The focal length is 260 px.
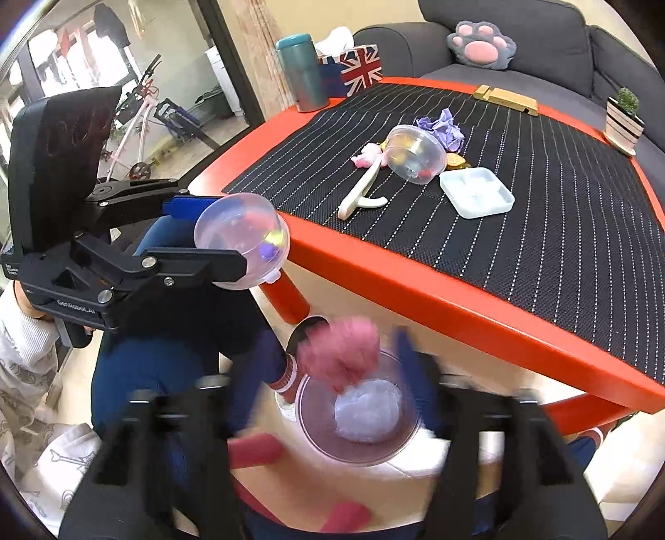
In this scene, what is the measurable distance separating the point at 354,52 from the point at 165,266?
0.528 meters

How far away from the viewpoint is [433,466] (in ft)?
1.336

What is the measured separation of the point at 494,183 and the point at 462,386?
193 mm

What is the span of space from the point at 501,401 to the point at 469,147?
10.81 inches

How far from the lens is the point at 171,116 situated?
4.022ft

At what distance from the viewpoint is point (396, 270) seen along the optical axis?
0.576ft

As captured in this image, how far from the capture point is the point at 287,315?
675 millimetres

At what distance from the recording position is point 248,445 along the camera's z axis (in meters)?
0.432

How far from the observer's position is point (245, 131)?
1.401 metres

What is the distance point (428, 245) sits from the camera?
181mm

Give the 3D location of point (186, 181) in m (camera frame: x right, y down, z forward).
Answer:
(-0.865, -0.518, 1.280)

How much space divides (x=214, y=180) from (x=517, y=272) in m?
0.387

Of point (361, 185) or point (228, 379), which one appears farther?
point (361, 185)

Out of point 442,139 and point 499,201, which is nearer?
point 499,201

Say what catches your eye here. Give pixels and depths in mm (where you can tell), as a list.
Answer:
- pink crumpled paper ball (341,353)
- bin (366,407): 499 mm

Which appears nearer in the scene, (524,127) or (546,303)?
(546,303)

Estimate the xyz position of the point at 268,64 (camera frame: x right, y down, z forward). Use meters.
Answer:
(-0.357, -1.145, 1.057)

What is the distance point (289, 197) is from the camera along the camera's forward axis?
0.841ft
